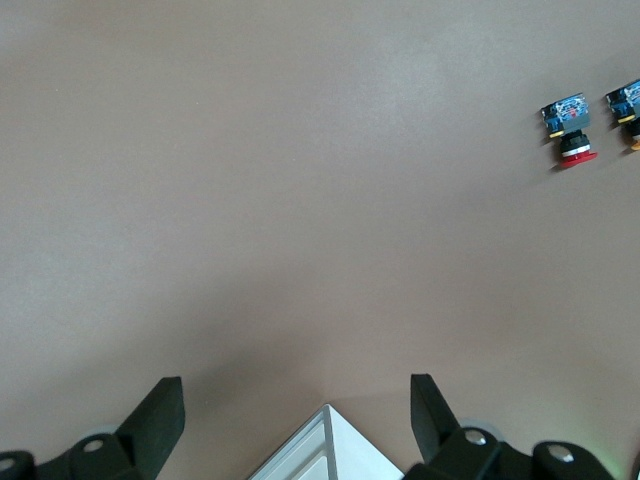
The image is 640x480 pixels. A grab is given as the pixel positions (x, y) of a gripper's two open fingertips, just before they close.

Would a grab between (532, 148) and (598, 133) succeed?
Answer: Yes

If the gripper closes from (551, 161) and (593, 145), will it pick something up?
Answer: Yes

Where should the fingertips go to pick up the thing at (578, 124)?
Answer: [[560, 94], [572, 169]]

